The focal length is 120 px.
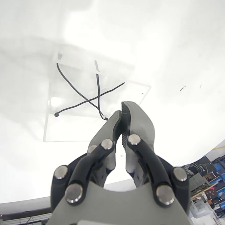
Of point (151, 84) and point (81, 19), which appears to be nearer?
point (81, 19)

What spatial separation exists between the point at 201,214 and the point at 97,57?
549.4 cm

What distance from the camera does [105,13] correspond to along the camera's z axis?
0.350ft

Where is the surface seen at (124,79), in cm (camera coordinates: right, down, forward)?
(1.7, -4.5, 16.1)

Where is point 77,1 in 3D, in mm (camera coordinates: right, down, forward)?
(-29, -93, 95)

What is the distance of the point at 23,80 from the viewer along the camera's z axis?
126 millimetres

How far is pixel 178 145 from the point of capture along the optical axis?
0.394 metres

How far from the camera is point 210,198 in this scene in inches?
141.36

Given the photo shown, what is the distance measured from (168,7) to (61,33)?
0.363 ft

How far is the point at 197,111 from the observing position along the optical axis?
0.916 ft

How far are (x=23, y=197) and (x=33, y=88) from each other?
352mm

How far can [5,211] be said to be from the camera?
2153mm

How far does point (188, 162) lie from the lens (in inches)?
23.28

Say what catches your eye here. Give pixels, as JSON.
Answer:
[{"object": "clear flat sheet", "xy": [129, 82]}]

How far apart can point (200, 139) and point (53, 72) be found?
1.652 feet

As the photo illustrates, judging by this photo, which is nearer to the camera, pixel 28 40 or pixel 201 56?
pixel 28 40

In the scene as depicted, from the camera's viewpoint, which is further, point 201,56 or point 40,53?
point 201,56

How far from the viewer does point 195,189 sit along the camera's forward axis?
12.616 ft
